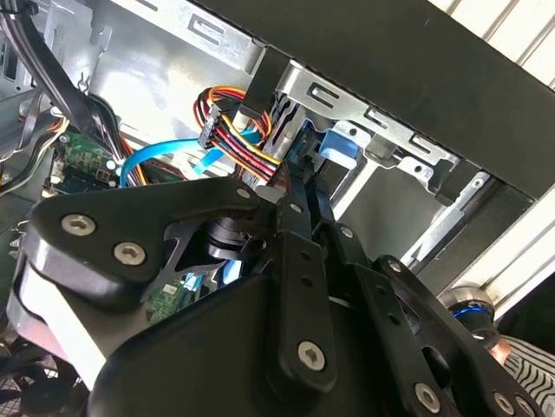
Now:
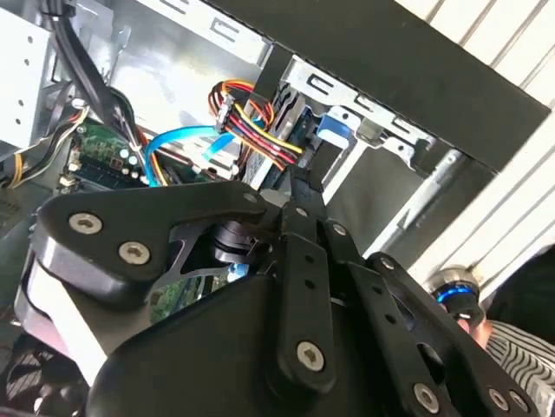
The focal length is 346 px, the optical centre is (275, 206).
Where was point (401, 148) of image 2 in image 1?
[418, 168]
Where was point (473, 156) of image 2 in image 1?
[505, 180]
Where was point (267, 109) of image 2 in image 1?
[264, 119]
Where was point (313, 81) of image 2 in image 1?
[315, 91]
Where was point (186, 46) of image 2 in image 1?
[176, 49]
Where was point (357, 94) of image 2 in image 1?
[368, 107]
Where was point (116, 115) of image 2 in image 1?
[96, 124]
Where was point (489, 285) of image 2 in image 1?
[504, 304]
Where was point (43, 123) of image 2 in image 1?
[14, 135]
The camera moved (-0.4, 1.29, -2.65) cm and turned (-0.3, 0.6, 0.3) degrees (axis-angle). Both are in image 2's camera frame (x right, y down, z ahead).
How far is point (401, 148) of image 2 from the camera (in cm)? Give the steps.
In image 1: (418, 168)
Lens distortion: small
Corrected for the turn = (418, 168) rotated by (0.3, -0.6, -0.3) degrees = (414, 166)
Parallax in y = 166 − 148 = 18 px
Pixels from centre = 166 − 206 = -40 px
Depth = (focal length × move down − pixels from centre × move ahead) / parallax = (346 × 1.29 − (-40) × (-2.65)) / 18 = (446.34 − 106) / 18 = 340.34 / 18 = 18.9 cm
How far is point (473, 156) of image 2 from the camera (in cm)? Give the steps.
In image 1: (505, 180)
Lens distortion: small
Corrected for the turn = (505, 180) rotated by (0.3, -0.6, -0.3) degrees = (500, 177)
Parallax in x = 500 − 473 = 27 px
Pixels from centre = 500 − 275 = 225 px
Depth = (focal length × move right − pixels from centre × move ahead) / parallax = (346 × (-0.4) − 225 × (-2.65)) / 27 = (-138.4 − (-596.25)) / 27 = 457.85 / 27 = 17.0 cm
